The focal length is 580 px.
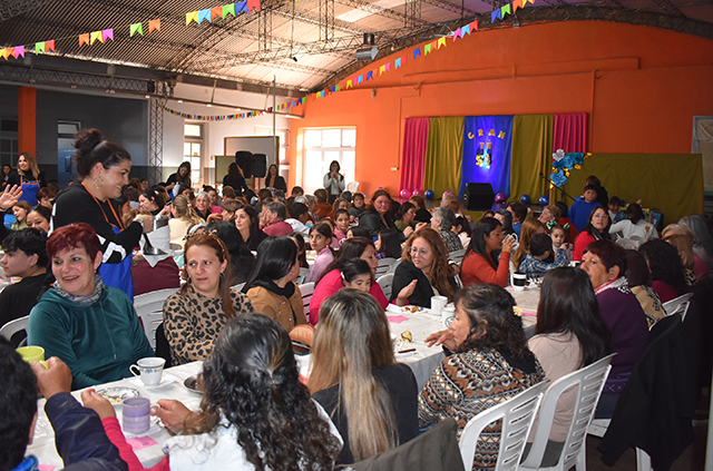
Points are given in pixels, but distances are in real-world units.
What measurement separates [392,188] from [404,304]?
38.5ft

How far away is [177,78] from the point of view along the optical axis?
14.5 meters

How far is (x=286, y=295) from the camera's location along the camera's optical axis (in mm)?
3219

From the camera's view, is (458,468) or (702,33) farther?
(702,33)

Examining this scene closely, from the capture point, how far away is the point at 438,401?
203 cm

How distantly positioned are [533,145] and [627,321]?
10.5m

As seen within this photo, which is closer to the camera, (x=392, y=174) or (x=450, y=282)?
(x=450, y=282)

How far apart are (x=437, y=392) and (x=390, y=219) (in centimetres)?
596

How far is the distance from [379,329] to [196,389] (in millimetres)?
792

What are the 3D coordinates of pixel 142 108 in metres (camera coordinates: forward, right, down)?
(14.91, -5.51, -3.26)

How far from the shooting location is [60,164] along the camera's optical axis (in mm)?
15820

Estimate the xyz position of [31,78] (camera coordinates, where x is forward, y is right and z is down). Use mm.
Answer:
(11945, -6684, -3233)

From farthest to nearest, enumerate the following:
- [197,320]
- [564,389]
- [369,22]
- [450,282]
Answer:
[369,22] > [450,282] > [197,320] > [564,389]

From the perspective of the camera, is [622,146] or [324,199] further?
[622,146]

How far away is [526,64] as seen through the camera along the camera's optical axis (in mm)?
13133

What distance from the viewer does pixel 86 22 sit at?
1177 cm

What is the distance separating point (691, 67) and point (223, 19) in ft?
31.7

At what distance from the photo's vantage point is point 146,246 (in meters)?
4.71

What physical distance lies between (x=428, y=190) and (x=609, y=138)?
4.17m

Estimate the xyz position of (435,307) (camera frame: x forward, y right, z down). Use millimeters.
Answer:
(3570, 483, 445)

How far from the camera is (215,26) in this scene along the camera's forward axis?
13188 mm

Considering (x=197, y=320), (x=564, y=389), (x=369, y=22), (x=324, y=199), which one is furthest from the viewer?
(x=369, y=22)

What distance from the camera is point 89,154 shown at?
3041mm
